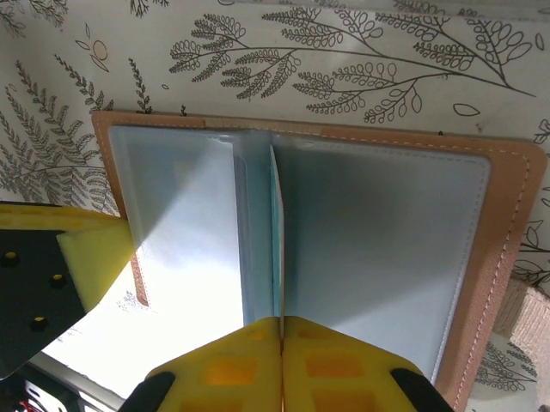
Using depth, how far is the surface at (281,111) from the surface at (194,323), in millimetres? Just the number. 119
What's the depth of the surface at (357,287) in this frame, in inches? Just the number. 4.8
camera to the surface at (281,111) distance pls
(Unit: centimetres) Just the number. 11.1
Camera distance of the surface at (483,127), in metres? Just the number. 0.089
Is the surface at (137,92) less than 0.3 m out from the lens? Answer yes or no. yes
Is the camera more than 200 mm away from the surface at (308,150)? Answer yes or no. no
